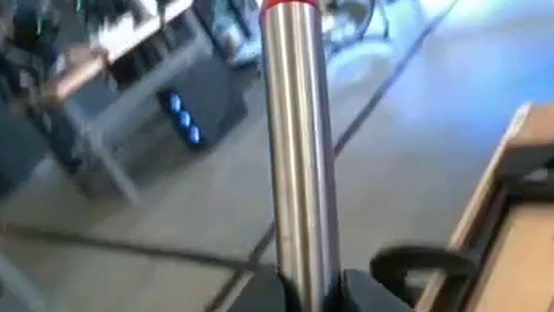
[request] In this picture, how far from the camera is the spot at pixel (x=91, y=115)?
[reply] 10.7 feet
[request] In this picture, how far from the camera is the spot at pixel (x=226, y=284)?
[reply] 6.8 feet
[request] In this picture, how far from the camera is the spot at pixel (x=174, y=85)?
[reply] 10.7 feet
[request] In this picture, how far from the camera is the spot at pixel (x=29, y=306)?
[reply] 8.5 feet
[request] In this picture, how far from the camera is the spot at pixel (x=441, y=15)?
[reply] 11.3 feet
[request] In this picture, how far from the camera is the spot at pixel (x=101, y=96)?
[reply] 11.1 feet
